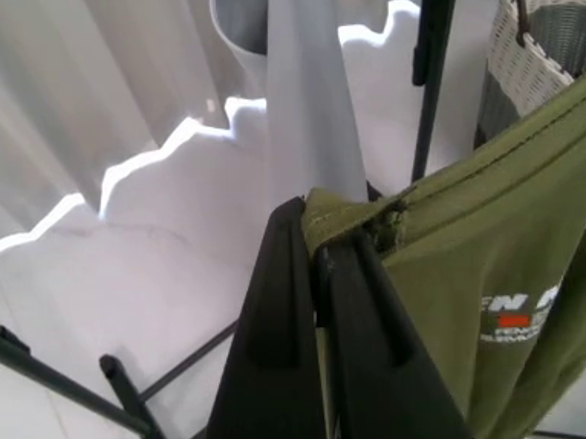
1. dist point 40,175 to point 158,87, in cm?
It's about 36.9cm.
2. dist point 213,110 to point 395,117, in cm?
It's about 49.8cm.
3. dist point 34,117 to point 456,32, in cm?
It's about 122.1cm.
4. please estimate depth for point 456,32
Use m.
The depth is 1.546m.
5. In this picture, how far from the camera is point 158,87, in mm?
Looks like 1264mm.
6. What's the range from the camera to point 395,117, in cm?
Somewhere near 138.1cm.
